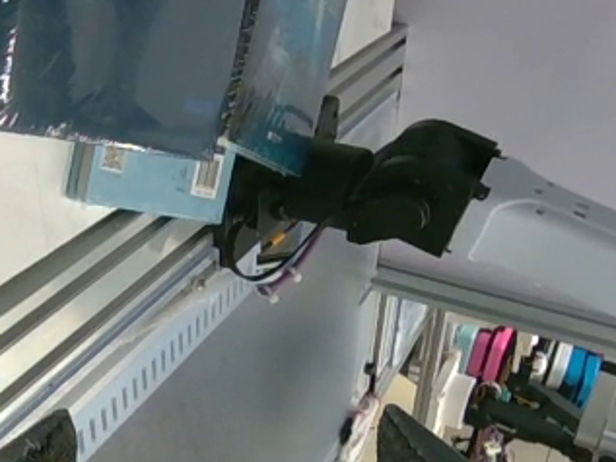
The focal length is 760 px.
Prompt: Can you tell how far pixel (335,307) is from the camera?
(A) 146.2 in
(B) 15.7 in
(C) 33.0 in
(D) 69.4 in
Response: (C) 33.0 in

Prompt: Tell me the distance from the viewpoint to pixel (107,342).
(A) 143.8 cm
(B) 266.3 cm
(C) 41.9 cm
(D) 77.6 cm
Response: (C) 41.9 cm

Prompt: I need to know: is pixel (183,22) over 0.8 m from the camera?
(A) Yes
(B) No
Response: (B) No

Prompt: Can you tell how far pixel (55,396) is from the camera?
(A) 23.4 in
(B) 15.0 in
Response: (B) 15.0 in

